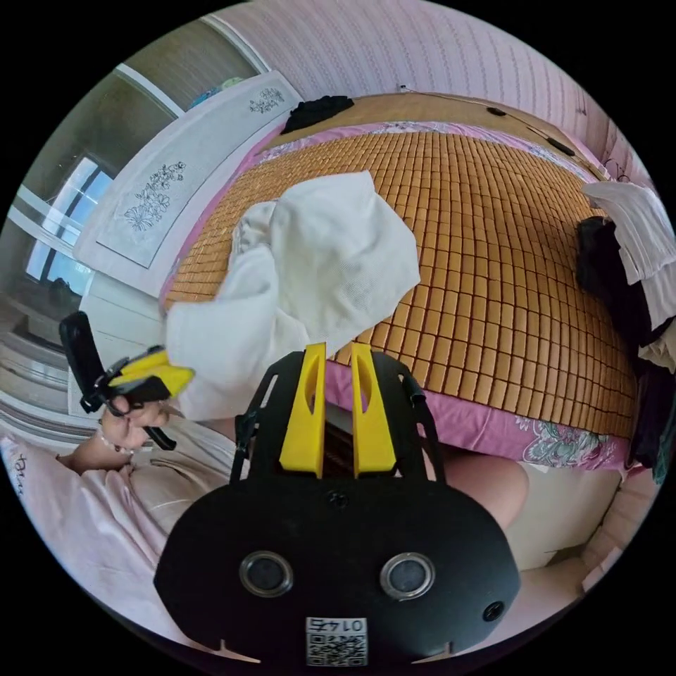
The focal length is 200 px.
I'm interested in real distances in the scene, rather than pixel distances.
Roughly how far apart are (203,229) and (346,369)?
905 mm

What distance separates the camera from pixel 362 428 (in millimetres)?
70

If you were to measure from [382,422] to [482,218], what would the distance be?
43.6 centimetres

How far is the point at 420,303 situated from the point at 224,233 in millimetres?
685

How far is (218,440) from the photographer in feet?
1.03

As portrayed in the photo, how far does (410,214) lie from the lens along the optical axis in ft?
1.09

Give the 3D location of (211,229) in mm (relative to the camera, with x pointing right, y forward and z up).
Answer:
(-510, 633, 471)

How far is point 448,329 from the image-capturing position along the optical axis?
260 mm

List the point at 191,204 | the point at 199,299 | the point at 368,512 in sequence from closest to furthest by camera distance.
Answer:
the point at 368,512 → the point at 199,299 → the point at 191,204

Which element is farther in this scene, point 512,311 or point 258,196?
point 258,196

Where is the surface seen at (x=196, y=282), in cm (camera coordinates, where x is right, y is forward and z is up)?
(-47.3, 55.3, 21.4)

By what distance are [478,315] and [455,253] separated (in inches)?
4.64

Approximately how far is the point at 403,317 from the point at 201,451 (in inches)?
16.01

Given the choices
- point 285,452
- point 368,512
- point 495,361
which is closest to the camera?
point 368,512

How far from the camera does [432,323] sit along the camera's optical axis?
10.68 inches

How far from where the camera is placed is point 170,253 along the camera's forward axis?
2.349ft

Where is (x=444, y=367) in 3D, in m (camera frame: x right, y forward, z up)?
(0.151, 0.251, -0.031)

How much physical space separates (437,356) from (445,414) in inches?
3.20

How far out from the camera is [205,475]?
0.22 meters

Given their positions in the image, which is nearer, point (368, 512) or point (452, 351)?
point (368, 512)

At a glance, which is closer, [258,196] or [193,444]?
[193,444]

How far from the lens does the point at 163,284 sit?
0.73 m

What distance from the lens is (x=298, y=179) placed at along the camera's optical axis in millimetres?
501
